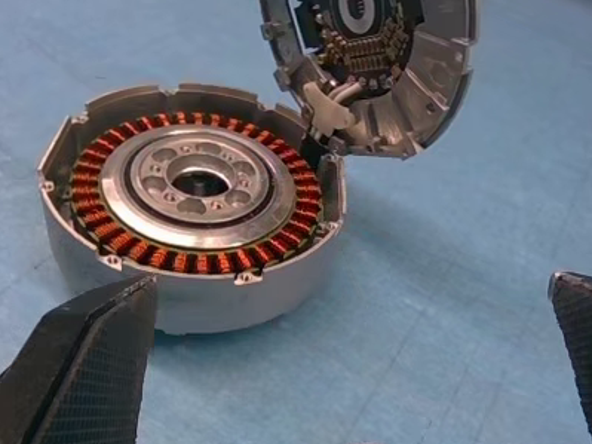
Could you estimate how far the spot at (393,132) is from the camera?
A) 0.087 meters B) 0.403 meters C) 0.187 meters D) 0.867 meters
C
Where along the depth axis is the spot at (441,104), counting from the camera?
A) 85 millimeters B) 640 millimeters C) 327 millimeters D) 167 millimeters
D
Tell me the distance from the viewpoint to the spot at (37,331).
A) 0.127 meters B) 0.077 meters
B
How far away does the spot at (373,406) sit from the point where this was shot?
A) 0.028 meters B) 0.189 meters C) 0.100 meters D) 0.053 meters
B
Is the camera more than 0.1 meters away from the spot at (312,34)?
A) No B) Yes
B
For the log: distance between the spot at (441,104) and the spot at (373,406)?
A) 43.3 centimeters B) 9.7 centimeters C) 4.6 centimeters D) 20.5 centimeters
B
